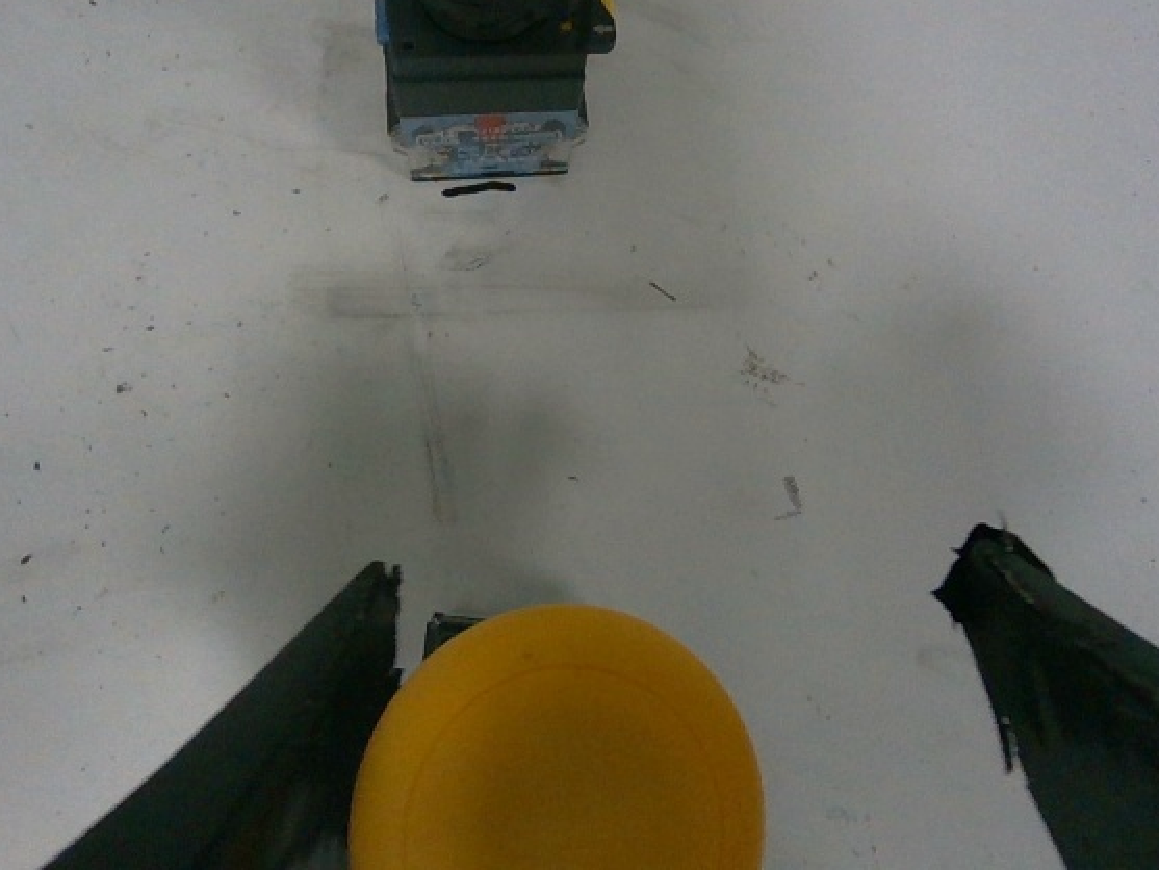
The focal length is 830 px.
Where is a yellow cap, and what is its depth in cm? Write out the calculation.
Position in the image: (562, 739)
Edges: (373, 737), (748, 737)
Size in pixels = 748 - 373 = 375 px
Real size ≈ 3.5 cm
Depth = focal length × real size / size in pixels = 830 × 3.5 / 375 = 7.7 cm
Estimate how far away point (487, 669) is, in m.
0.076
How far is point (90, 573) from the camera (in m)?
0.144
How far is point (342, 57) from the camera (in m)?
0.171
